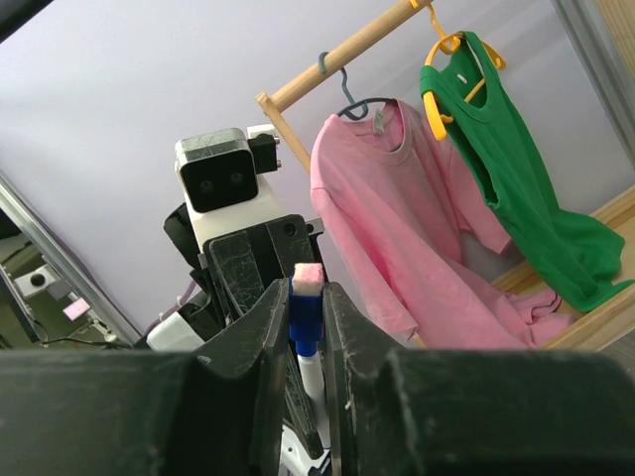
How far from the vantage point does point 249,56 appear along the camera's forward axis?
0.68m

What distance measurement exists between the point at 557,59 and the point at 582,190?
26.1cm

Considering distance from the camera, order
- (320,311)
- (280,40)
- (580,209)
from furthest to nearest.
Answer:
(580,209) → (280,40) → (320,311)

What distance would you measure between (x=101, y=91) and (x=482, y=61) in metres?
0.65

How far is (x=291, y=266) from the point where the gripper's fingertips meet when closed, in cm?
7.0

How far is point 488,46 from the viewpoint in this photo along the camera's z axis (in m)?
0.69

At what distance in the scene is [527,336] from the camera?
0.63 meters

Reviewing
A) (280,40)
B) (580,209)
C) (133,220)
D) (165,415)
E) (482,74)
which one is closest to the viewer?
(165,415)

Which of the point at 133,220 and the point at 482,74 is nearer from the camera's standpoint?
the point at 482,74

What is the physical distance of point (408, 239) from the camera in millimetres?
525

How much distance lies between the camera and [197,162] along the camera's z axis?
21.1cm

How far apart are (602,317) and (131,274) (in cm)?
79.5

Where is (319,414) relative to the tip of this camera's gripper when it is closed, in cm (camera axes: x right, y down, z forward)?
(0.6, 5.7, 2.0)

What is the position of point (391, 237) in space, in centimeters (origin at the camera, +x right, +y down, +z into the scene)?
(10.3, -0.7, 50.9)

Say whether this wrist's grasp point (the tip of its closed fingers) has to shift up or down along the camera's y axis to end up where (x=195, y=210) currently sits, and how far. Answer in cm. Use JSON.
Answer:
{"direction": "up", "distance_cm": 3.7}

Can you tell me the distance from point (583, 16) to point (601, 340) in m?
0.56

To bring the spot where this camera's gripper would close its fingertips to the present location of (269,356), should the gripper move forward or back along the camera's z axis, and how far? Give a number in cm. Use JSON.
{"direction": "back", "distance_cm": 7.2}

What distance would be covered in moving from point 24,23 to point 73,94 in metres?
0.12

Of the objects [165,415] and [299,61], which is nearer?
[165,415]

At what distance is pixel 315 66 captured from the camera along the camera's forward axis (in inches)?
22.27

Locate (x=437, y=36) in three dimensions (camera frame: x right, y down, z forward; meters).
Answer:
(0.226, -0.374, 0.699)

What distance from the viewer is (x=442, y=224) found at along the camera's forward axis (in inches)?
26.24

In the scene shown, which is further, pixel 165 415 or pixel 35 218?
pixel 35 218

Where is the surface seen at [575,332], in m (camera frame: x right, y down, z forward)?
(0.376, 0.129, 0.550)

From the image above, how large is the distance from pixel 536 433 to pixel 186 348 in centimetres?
48.7

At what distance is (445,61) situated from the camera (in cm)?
61.0

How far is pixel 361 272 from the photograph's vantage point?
0.47 m
